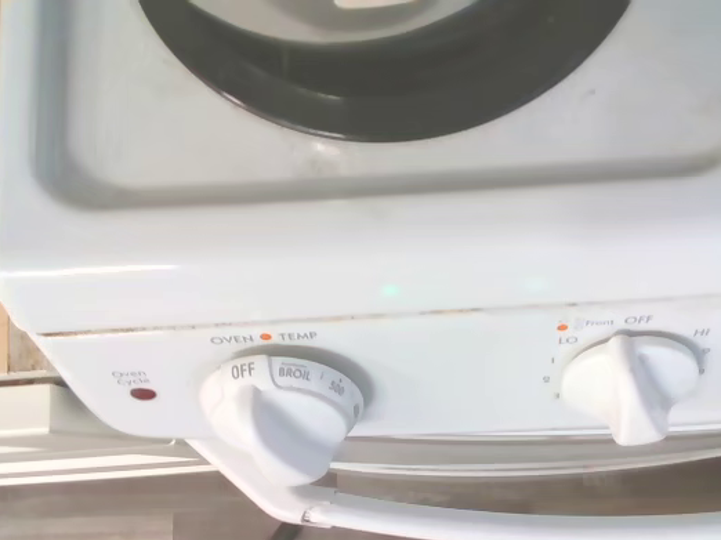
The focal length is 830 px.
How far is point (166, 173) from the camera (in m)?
0.278
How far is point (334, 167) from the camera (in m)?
0.279
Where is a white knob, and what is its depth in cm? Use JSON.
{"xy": [629, 380], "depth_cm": 29.1}
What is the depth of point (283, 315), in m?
0.284
